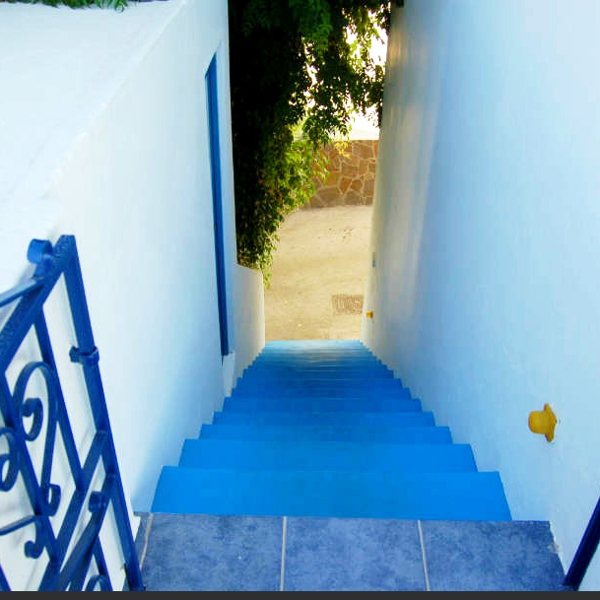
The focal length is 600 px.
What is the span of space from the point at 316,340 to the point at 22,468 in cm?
727

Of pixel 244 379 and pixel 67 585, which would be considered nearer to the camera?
pixel 67 585

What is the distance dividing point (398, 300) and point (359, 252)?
15.4 ft

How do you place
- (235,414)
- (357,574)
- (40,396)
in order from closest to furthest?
(40,396) → (357,574) → (235,414)

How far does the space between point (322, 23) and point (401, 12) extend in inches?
61.7

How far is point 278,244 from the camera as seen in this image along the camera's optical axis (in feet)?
32.3

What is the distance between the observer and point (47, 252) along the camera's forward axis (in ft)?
3.71

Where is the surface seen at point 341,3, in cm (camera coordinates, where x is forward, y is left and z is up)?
(502, -35, 249)

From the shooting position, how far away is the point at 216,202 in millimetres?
4148

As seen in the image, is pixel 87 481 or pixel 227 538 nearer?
pixel 87 481

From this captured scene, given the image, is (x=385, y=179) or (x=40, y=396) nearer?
(x=40, y=396)

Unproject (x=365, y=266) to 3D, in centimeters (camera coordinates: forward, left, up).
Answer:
(953, -104, 53)

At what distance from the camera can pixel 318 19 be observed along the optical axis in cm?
443

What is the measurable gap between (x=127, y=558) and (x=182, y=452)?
98cm

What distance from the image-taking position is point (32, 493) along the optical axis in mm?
1119

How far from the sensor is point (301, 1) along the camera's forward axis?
434 centimetres

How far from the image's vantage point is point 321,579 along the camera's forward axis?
177cm

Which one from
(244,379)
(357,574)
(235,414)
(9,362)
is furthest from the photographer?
(244,379)

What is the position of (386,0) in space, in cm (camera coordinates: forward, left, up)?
(545, -79, 273)

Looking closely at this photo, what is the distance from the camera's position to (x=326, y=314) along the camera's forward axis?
345 inches

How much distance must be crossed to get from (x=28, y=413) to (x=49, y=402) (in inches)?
2.1

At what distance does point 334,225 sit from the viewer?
10414 millimetres

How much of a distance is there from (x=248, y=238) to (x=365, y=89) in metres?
1.99
